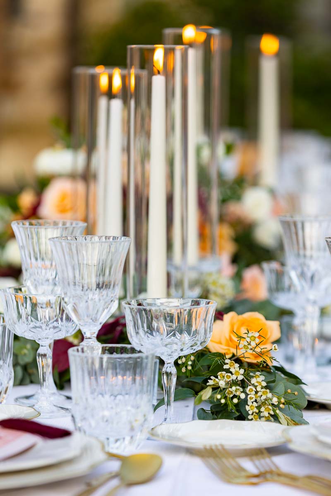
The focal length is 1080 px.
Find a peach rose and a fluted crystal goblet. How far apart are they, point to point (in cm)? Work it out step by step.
Peach rose: pixel (241, 328), depth ≈ 119.4 cm
Fluted crystal goblet: pixel (42, 269), depth ≈ 122.5 cm
Gap in the image plane ≈ 23.2 cm
Depth gap = 122.5 - 119.4 = 3.1 cm
Distance = √(gap in the image plane² + depth gap²) = √(23.2² + 3.1²) = 23.4 cm
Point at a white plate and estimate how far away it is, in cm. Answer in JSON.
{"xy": [221, 433], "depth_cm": 107.1}
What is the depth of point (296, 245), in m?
1.372
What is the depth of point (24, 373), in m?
1.329
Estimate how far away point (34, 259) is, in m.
1.223
